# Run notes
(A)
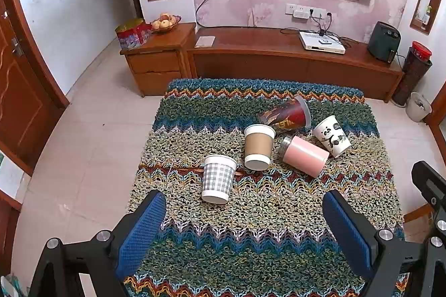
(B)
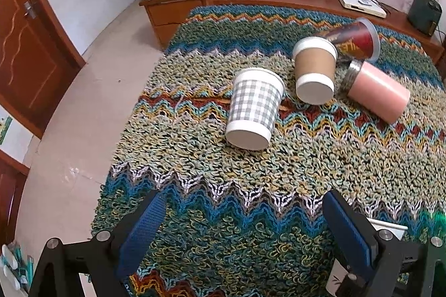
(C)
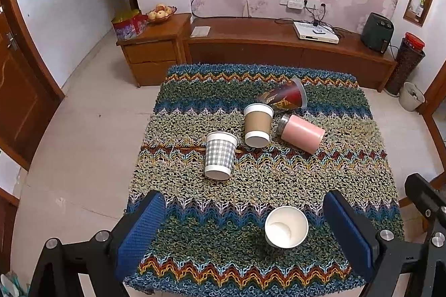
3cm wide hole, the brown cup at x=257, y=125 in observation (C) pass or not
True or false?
false
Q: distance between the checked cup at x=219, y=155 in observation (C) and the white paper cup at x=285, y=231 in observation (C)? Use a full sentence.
The checked cup at x=219, y=155 in observation (C) and the white paper cup at x=285, y=231 in observation (C) are 19.4cm apart.
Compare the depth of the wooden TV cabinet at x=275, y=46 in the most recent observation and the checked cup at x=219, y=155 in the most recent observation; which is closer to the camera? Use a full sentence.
Of the two, the wooden TV cabinet at x=275, y=46 in the most recent observation and the checked cup at x=219, y=155 in the most recent observation, the one nearest the camera is the checked cup.
